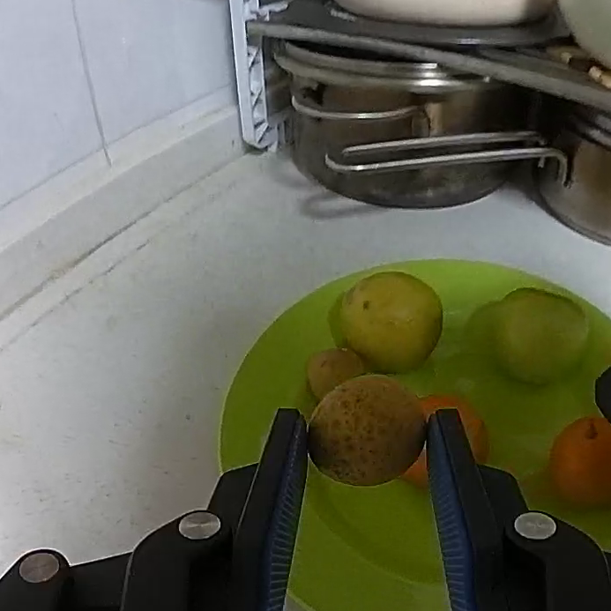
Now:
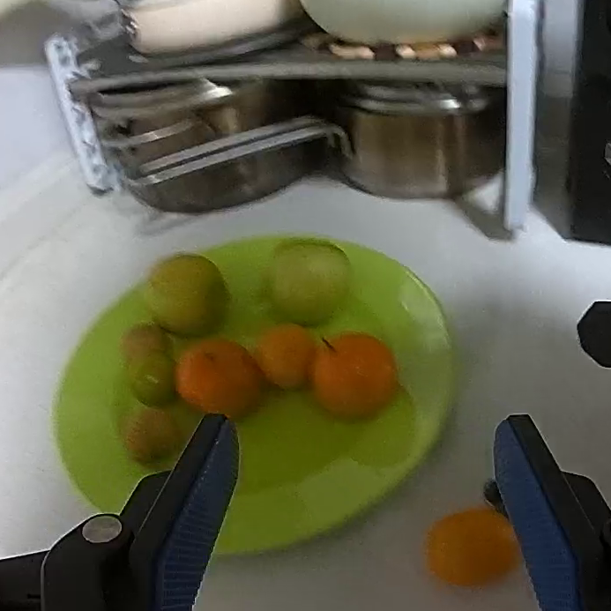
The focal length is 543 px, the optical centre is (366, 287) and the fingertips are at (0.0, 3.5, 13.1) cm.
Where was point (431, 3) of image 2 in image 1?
out of view
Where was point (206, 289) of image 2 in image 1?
[427, 324]
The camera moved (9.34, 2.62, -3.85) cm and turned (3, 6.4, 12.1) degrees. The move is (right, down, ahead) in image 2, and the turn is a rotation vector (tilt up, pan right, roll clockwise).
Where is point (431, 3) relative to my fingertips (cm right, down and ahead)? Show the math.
In image 1: out of view, so can't triangulate
Depth by eye ≈ 28.9 cm
Right of the camera ≈ 3.9 cm
Down from the camera ≈ -16.8 cm
Offset = (right, down, depth) − fingertips = (3.9, -16.8, 28.9) − (0.0, 3.5, 13.1) = (3.9, -20.3, 15.8) cm
Between the fingers? no
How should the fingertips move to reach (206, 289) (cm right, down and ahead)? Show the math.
In image 1: (427, 324)
Lens distortion: small
Without the rotation = (427, 324) rotated by (-3, -6.4, -12.1) degrees = (376, 345)
Disparity in x = 376 − 206 = 170 px
Pixels from centre = 376 − 366 = 10 px
Depth = (focal length × move right − pixels from centre × move ahead) / disparity = (543 × 9.34 − 10 × (-3.85)) / 170 = (5071.62 − (-38.5)) / 170 = 5110.12 / 170 = 30.1 cm
Right of the camera ≈ -9.1 cm
Down from the camera ≈ 0.1 cm
Offset = (right, down, depth) − fingertips = (-9.1, 0.1, 30.1) − (0.0, 3.5, 13.1) = (-9.1, -3.4, 17.0) cm
Between the fingers? no
